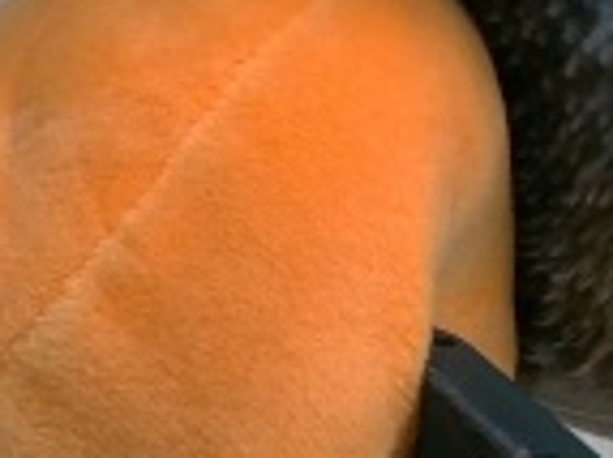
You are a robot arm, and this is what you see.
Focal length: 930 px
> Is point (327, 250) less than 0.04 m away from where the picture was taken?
No
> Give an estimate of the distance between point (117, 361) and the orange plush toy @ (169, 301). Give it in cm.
0.7 cm
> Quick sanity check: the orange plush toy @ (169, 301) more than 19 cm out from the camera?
No
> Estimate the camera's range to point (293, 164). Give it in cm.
8.6 cm
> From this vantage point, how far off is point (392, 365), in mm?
87 mm
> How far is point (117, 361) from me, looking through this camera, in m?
0.078 m
